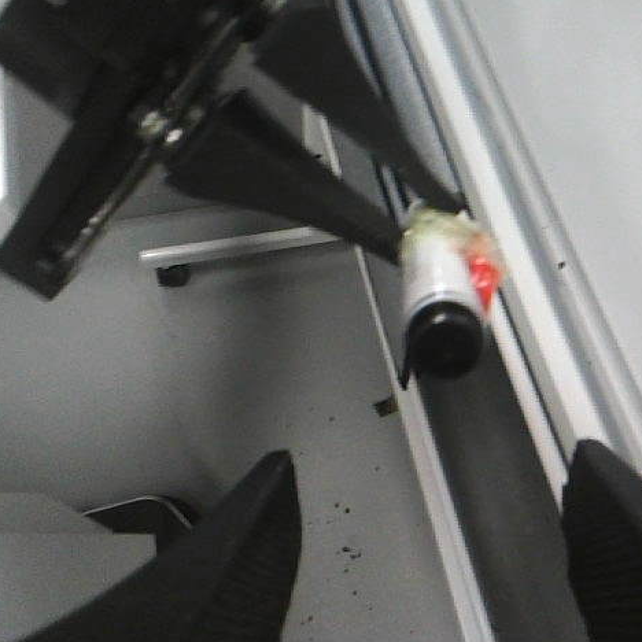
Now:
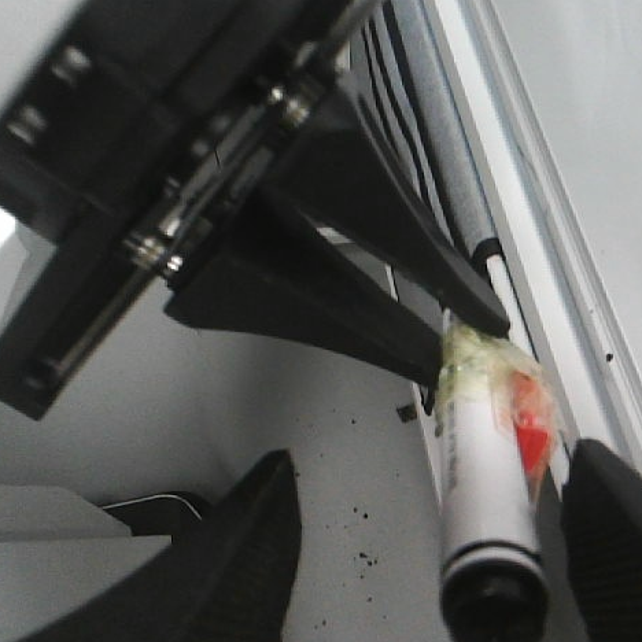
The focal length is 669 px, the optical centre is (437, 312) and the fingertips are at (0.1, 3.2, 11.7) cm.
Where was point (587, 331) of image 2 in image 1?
[542, 246]
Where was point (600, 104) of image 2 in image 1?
[539, 24]
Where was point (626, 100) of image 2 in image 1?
[562, 17]
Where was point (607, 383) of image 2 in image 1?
[560, 289]
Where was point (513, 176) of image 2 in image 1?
[461, 96]
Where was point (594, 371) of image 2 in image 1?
[548, 279]
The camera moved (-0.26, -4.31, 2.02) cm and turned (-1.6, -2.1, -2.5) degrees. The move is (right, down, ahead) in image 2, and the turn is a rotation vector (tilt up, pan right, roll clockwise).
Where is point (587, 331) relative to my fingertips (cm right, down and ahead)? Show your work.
In image 1: (542, 246)
Lens distortion: small
Without the rotation = (542, 246) rotated by (1.6, 2.1, 2.5) degrees = (571, 232)
Parallax in y = 232 − 331 = -99 px
Pixels from centre = 232 − 312 = -80 px
Depth = (focal length × move down − pixels from centre × move ahead) ÷ parallax = (669 × (-4.31) − (-80) × 2.02) ÷ (-99) = (-2883.39 − (-161.6)) ÷ (-99) = -2721.79 ÷ (-99) = 27.5 cm
Right of the camera = (x − centre x) × depth ÷ focal length = (587 − 437) × 27.5 ÷ 669 = 6.2 cm
Down from the camera = (y − centre y) × depth ÷ focal length = (331 − 312) × 27.5 ÷ 669 = 0.8 cm
From the fingertips = (right, down, depth) − fingertips = (6.2, 0.8, 27.5) − (0.1, 3.2, 11.7) = (6.1, -2.4, 15.8) cm
Between the fingers? no
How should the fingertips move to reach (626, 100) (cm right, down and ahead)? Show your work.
In image 1: (562, 17)
Lens distortion: small
Without the rotation = (562, 17) rotated by (1.6, 2.1, 2.5) degrees = (603, -2)
Parallax in y = -2 − 100 = -102 px
Pixels from centre = -2 − 312 = -314 px
Depth = (focal length × move down − pixels from centre × move ahead) ÷ parallax = (669 × (-4.31) − (-314) × 2.02) ÷ (-102) = (-2883.39 − (-634.28)) ÷ (-102) = -2249.11 ÷ (-102) = 22.1 cm
Right of the camera = (x − centre x) × depth ÷ focal length = (626 − 437) × 22.1 ÷ 669 = 6.2 cm
Down from the camera = (y − centre y) × depth ÷ focal length = (100 − 312) × 22.1 ÷ 669 = -7.0 cm
From the fingertips = (right, down, depth) − fingertips = (6.2, -7.0, 22.1) − (0.1, 3.2, 11.7) = (6.1, -10.2, 10.4) cm
Between the fingers? no
